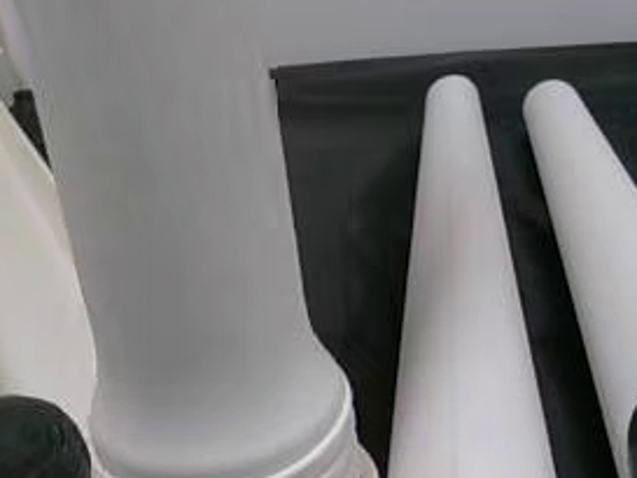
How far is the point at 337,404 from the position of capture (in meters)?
0.171

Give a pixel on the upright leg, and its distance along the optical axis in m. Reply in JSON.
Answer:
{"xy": [152, 131], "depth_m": 0.133}

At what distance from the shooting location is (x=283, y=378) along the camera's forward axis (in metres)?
0.162

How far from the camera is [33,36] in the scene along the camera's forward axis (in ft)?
0.440

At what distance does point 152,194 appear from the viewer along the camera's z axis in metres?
0.138

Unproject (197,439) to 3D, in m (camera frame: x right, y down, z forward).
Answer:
(-0.021, 0.034, 0.156)

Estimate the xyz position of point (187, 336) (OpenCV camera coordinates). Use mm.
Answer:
(-21, 16, 151)

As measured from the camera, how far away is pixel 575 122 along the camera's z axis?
37.1 cm

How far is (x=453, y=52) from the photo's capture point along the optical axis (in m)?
0.572

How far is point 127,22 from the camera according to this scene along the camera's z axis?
5.05 inches

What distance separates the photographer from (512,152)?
1.353ft

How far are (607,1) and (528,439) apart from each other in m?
0.422
